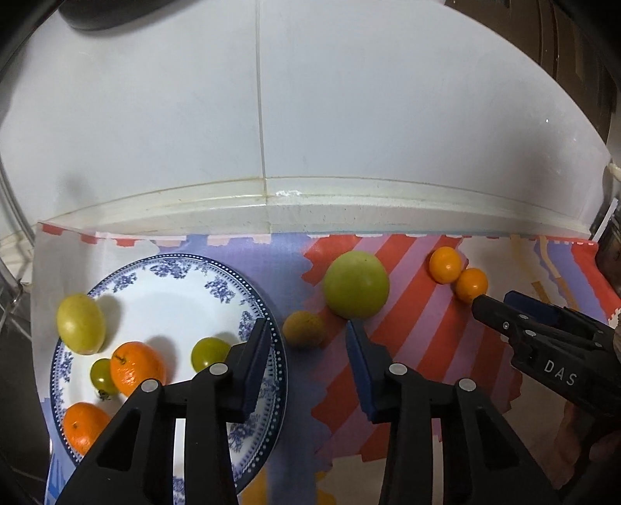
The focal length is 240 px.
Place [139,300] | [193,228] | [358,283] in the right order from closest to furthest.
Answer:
[358,283] → [139,300] → [193,228]

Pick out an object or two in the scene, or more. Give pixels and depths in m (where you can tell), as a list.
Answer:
- yellow fruit (81,324)
- white tiled wall (310,117): 0.161 m
- small brown-yellow fruit (303,329): 0.146 m
- blue-patterned plate (174,286): 0.182 m
- large green fruit (356,290): 0.151 m

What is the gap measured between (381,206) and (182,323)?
0.652 feet

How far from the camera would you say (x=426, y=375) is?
0.460 ft

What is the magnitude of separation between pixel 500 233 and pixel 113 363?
410 millimetres

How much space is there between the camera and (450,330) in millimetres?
164

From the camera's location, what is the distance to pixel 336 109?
15.7 cm

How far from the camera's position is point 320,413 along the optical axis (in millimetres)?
125

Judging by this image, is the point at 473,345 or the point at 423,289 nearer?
the point at 473,345

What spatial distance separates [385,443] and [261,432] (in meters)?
0.076

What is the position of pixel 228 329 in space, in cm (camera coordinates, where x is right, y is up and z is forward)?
(-5.6, -4.6, 15.8)

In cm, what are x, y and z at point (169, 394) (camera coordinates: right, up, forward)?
(-5.0, -4.7, 6.6)

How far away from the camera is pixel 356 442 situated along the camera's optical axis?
11.2 centimetres

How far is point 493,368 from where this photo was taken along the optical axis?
13.6 cm

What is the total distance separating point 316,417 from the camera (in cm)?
12.4

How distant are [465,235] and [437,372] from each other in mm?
168

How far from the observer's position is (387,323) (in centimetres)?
17.1

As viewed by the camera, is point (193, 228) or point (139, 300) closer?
point (139, 300)
